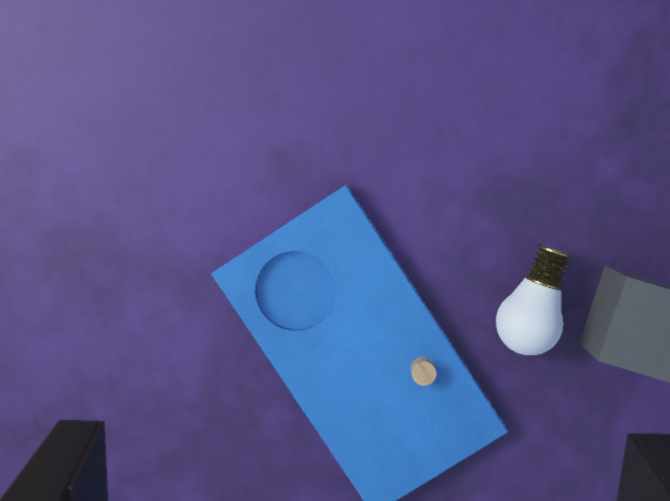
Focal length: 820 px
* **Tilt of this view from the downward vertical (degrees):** 8
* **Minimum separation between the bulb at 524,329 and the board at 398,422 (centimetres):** 1.8
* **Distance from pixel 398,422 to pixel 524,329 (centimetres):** 6.3
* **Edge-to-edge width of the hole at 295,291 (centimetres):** 3.2
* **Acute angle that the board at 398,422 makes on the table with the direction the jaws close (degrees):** 55
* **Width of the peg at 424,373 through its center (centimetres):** 0.9
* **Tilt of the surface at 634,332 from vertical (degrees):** 90
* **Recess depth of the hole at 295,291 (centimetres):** 0.4
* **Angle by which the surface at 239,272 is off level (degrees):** 0
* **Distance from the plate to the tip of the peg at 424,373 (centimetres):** 0.8
